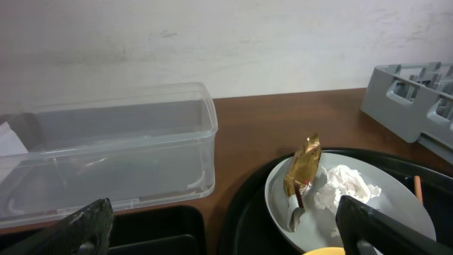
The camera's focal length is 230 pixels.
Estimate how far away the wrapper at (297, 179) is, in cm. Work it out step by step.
Actual size: about 3.5 cm
Edges: (285, 176), (311, 184)
Apparent size = sqrt((311 - 285)^2 + (184 - 176)^2) = 27 px
Distance = focal length * actual size / apparent size = 230 * 3.5 / 27 = 29.8 cm
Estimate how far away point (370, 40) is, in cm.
61.0
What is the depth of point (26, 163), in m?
0.25
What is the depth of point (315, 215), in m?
0.29
